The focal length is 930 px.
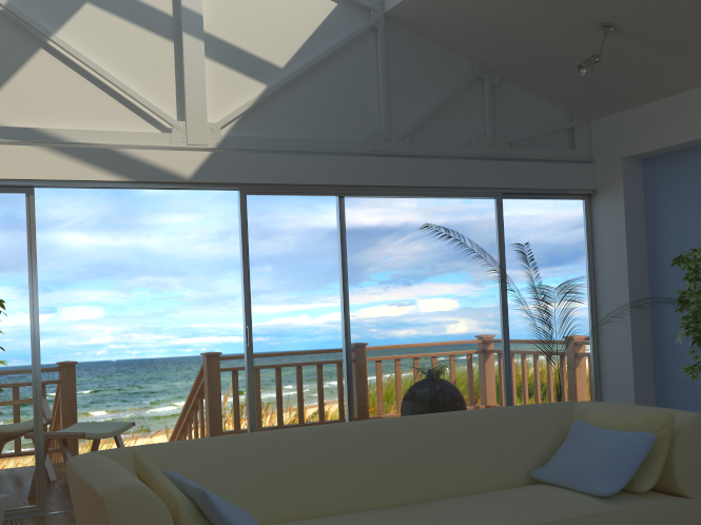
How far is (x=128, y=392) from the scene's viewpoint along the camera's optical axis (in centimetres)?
1233

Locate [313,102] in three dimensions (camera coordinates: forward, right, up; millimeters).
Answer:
(6531, -254, 1108)

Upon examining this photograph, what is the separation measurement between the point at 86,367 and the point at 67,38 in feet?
23.1

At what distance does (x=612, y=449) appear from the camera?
3702 mm

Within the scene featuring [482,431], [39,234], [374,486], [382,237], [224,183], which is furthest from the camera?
[39,234]

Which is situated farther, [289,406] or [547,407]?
[289,406]

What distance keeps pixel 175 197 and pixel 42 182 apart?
22.9ft

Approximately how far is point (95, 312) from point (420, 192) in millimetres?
6787

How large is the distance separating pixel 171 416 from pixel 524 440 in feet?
29.6

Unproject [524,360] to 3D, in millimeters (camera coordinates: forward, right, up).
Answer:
(7130, 1338, -750)

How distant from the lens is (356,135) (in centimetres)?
665

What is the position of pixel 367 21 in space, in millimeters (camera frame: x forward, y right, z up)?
(6743, 123, 1726)

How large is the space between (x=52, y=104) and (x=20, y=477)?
7.41 ft

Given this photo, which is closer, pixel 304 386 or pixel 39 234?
pixel 304 386

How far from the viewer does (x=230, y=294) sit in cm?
1274

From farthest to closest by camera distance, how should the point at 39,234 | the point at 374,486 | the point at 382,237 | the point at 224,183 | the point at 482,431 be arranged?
the point at 39,234 > the point at 382,237 > the point at 224,183 > the point at 482,431 > the point at 374,486

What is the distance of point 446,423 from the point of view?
406 cm

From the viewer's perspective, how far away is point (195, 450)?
3614mm

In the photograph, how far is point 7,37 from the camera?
575cm

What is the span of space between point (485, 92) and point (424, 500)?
13.1 feet

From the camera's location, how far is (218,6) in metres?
6.30

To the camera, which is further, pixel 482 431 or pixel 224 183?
pixel 224 183

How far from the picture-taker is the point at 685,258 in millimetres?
5071
